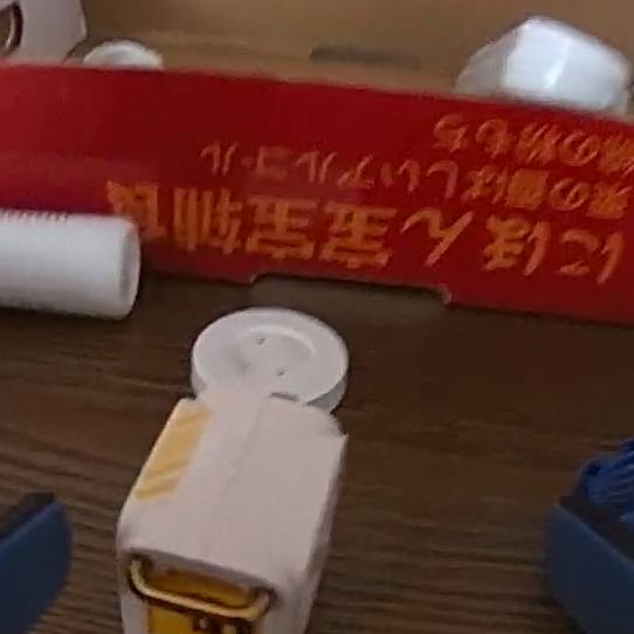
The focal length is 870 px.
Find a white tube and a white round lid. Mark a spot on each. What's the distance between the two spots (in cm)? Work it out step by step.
White tube: pixel (41, 264), depth: about 23.5 cm
White round lid: pixel (269, 359), depth: about 22.7 cm
Offset across the image: about 6.9 cm
Depth offset = 23.5 - 22.7 = 0.8 cm
Distance = sqrt(offset across the image^2 + depth offset^2) = sqrt(6.9^2 + 0.8^2) = 6.9 cm
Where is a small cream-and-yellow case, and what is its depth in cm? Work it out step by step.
Pixel: (228, 535)
Edges: (120, 519), (322, 568)
Span in the image = sqrt((322 - 120)^2 + (568 - 519)^2) = 208 px
Physical span: about 3.5 cm
Depth = focal length * physical span / span in the image = 870 * 3.5 / 208 = 14.6 cm
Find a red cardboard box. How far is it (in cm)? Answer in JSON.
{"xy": [369, 206], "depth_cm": 24.7}
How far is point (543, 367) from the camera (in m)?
0.25
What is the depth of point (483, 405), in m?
0.23
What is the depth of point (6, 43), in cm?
36.7
